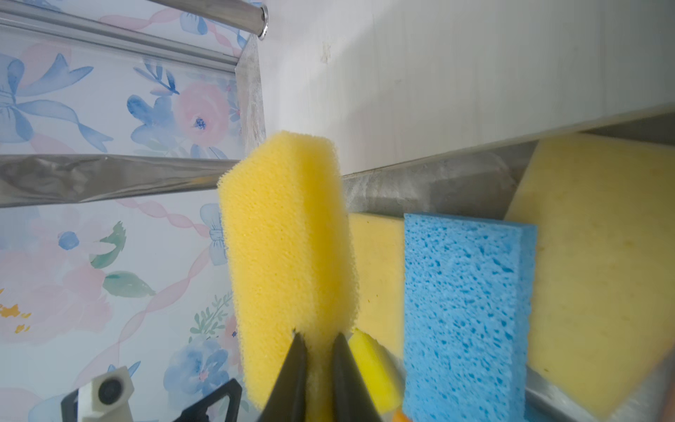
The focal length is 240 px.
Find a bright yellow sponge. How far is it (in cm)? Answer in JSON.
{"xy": [378, 238], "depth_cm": 21.5}
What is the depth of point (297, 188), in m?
0.088
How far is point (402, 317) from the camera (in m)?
0.201
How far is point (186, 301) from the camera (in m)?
0.537
